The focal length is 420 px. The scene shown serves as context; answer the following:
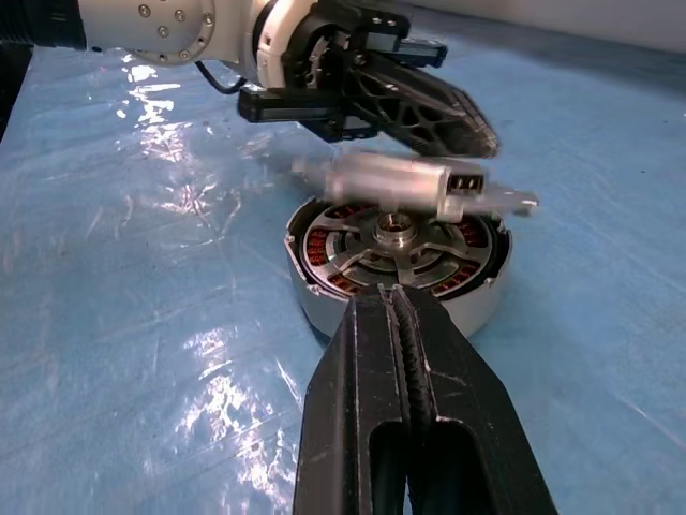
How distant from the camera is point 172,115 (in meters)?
0.41

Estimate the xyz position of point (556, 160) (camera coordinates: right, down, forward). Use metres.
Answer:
(0.158, -0.070, 0.301)

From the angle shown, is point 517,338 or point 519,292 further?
point 519,292

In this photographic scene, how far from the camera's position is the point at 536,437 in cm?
14.5

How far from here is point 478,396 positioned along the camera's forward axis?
64 mm

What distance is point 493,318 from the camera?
0.19 metres

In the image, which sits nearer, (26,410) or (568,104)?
(26,410)

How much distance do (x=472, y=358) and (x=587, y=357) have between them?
0.13 meters

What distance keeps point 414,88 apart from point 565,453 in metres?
0.15

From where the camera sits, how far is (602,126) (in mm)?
346

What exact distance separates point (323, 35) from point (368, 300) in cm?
14.7

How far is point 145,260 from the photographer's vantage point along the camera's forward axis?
228 millimetres

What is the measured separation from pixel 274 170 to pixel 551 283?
0.20 meters

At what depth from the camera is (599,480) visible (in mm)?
133

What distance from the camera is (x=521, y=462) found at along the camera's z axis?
0.06m

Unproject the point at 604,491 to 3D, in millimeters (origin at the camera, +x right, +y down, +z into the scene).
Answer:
(83, 73, 130)

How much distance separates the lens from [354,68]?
18.4 centimetres

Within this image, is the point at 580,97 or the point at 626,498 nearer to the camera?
the point at 626,498

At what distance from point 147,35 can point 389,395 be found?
8.86 inches

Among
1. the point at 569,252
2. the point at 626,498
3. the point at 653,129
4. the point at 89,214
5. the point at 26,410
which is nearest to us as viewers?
the point at 626,498

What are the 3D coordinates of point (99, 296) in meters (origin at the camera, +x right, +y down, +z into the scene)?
(-0.116, 0.019, 0.207)

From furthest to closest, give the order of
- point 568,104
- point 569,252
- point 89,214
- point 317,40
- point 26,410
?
1. point 568,104
2. point 89,214
3. point 569,252
4. point 317,40
5. point 26,410

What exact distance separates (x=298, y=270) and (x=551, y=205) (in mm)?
174
